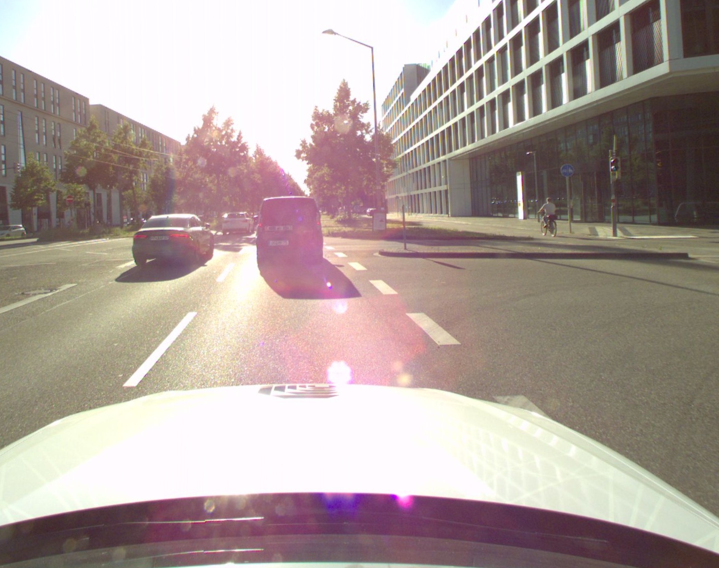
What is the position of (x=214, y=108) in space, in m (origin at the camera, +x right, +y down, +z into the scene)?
(-12.45, -14.68, 38.10)

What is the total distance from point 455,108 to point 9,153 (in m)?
61.3

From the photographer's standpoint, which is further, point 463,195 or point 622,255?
point 463,195

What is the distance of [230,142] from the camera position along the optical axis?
37.2 m

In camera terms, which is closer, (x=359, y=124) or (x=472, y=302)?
(x=472, y=302)

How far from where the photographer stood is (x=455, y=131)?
51.5m

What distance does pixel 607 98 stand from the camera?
25252 millimetres

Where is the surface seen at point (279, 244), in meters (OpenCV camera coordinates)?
(-2.02, -0.96, 11.72)

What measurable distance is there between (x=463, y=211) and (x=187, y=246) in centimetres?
4663

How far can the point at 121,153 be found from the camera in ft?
147

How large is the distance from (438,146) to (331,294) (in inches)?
2159

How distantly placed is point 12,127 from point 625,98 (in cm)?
7441

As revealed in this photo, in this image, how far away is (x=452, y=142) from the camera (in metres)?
53.2

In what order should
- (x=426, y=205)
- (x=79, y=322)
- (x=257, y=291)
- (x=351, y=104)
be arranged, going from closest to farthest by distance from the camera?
1. (x=79, y=322)
2. (x=257, y=291)
3. (x=351, y=104)
4. (x=426, y=205)

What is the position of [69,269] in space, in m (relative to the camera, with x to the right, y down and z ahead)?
(-7.92, -0.32, 12.21)

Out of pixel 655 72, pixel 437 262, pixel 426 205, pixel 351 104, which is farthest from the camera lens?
pixel 426 205

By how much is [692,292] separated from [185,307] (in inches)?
313

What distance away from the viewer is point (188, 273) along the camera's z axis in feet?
35.5

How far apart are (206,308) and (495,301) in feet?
14.2

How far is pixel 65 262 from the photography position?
1396 cm

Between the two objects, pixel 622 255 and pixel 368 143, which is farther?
pixel 368 143

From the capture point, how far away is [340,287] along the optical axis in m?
9.06

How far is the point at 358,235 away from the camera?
80.3 feet
